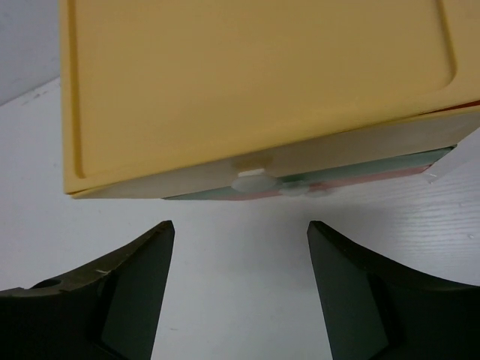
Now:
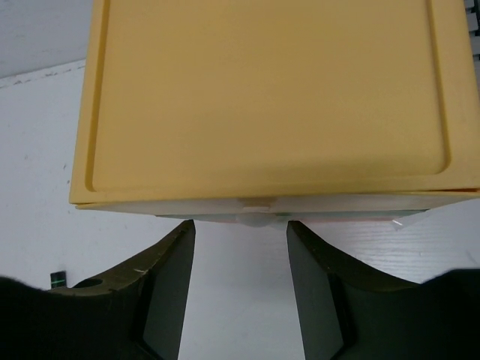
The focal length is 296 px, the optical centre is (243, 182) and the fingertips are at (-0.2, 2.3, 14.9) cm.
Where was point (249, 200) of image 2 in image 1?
[241, 160]
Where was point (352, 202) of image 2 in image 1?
[358, 146]
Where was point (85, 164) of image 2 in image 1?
[72, 153]
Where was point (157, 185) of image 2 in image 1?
[142, 161]
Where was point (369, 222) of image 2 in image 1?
[397, 178]
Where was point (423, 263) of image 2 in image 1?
[465, 215]
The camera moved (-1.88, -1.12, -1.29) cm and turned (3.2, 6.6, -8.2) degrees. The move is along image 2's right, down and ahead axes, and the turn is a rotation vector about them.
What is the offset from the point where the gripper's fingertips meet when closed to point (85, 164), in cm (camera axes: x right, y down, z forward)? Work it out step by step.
Same point in image 1: (72, 153)
Lens distortion: small
With the camera's turn undone = (72, 153) rotated by (-3.2, -6.6, 8.2) degrees = (30, 140)
Parallax in x = 30 - 85 = -55 px
Pixels from centre = 30 - 243 = -213 px
Depth = (focal length × move right - pixels from centre × move ahead) / parallax = (296 × (-1.88) - (-213) × (-1.29)) / (-55) = (-556.48 - 274.77) / (-55) = -831.25 / (-55) = 15.1 cm
Right of the camera = (x - centre x) × depth / focal length = (85 - 243) × 15.1 / 296 = -8.1 cm
Down from the camera = (y - centre y) × depth / focal length = (164 - 182) × 15.1 / 296 = -0.9 cm
Offset = (right, down, depth) - fingertips = (-8.1, -0.9, 15.1) - (-0.2, 2.3, 14.9) = (-7.9, -3.2, 0.2) cm
Is that point where the fingertips would close? no
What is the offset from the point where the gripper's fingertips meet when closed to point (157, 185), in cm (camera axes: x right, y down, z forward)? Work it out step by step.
Same point in image 1: (142, 161)
Lens distortion: small
With the camera's turn undone = (142, 161) rotated by (-3.2, -6.6, 8.2) degrees = (106, 160)
Parallax in x = 106 - 157 = -51 px
Pixels from centre = 106 - 243 = -137 px
Depth = (focal length × move right - pixels from centre × move ahead) / parallax = (296 × (-1.88) - (-137) × (-1.29)) / (-51) = (-556.48 - 176.73) / (-51) = -733.21 / (-51) = 14.4 cm
Right of the camera = (x - centre x) × depth / focal length = (157 - 243) × 14.4 / 296 = -4.2 cm
Down from the camera = (y - centre y) × depth / focal length = (185 - 182) × 14.4 / 296 = 0.1 cm
Offset = (right, down, depth) - fingertips = (-4.2, 0.1, 14.4) - (-0.2, 2.3, 14.9) = (-4.0, -2.2, -0.5) cm
Is that point where the fingertips would close? maybe
